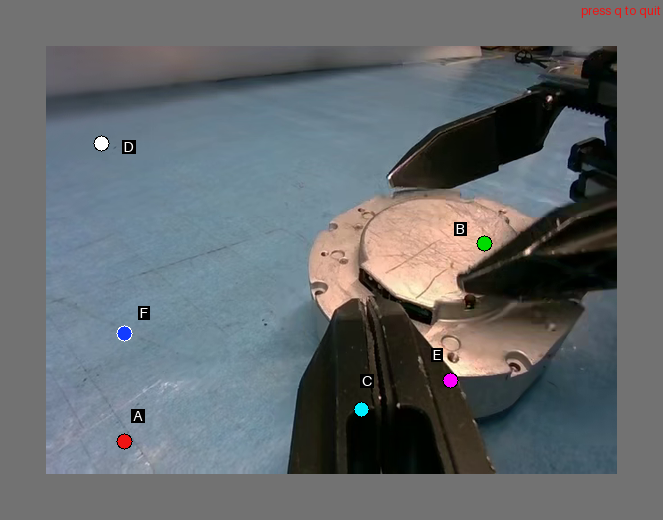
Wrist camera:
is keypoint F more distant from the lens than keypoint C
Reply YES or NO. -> YES
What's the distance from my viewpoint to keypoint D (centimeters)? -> 29.5 cm
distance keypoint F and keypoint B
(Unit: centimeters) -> 14.1 cm
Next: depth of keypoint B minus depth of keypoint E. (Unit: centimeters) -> 5.6 cm
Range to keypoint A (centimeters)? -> 10.6 cm
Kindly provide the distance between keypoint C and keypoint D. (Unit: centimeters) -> 33.6 cm
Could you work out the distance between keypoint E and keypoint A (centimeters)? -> 10.0 cm
